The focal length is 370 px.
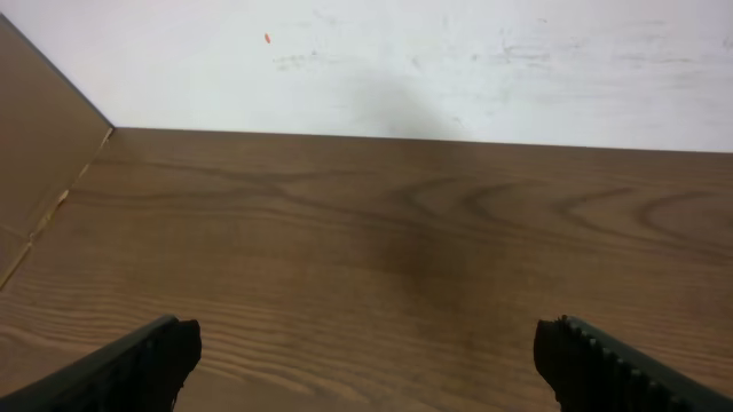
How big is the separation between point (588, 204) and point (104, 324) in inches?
24.42

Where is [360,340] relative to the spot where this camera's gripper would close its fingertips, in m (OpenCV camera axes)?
(-0.009, 0.115, 0.315)

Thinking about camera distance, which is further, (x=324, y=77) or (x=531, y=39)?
(x=324, y=77)

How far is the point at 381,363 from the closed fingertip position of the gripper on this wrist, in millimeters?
329

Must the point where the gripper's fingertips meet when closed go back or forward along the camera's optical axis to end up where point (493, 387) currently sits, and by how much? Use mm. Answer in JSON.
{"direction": "forward", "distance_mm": 276}

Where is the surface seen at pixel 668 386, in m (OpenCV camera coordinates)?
(0.051, 0.031, 0.063)

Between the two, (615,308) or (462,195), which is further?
(462,195)

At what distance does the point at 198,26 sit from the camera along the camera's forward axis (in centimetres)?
44.8

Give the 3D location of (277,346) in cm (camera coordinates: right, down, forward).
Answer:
(-10.3, 15.8, 41.8)

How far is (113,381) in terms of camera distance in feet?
0.215

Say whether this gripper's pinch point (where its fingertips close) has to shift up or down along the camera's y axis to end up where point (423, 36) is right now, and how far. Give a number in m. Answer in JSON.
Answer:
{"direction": "up", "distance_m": 0.222}

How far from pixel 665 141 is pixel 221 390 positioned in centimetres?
62.1

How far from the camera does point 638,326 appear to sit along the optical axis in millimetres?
385

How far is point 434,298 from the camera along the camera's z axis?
42.6 cm

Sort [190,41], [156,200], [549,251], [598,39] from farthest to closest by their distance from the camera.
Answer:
1. [156,200]
2. [190,41]
3. [549,251]
4. [598,39]

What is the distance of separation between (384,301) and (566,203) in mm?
262

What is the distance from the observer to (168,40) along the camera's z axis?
0.474 metres

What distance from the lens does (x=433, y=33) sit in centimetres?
40.7

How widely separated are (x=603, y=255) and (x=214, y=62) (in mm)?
540

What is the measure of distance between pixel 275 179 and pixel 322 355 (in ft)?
0.854

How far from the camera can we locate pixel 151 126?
63.2 cm

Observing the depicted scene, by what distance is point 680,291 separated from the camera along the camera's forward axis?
39.8 centimetres

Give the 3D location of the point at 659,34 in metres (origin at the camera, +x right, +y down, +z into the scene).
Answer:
(0.289, -0.171, 0.367)

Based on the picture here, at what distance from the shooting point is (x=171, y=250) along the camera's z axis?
502 mm

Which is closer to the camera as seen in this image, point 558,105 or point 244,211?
point 558,105

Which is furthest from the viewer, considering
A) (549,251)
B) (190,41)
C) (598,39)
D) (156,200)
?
(156,200)

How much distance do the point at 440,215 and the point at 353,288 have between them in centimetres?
14.5
